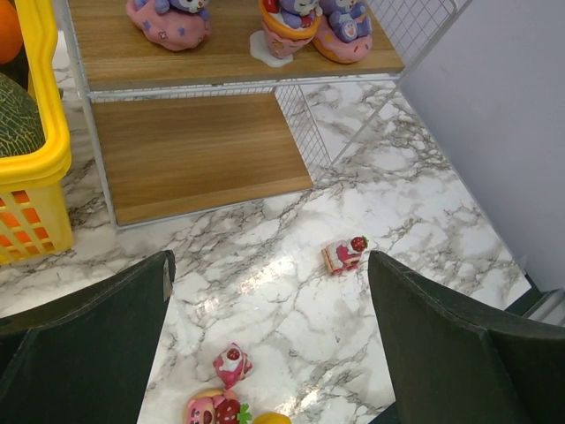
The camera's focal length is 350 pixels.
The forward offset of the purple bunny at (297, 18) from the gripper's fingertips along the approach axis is 7.4 inches.
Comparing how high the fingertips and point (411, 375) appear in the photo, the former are higher.
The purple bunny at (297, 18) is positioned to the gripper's right.
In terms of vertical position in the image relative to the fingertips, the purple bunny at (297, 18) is further up.
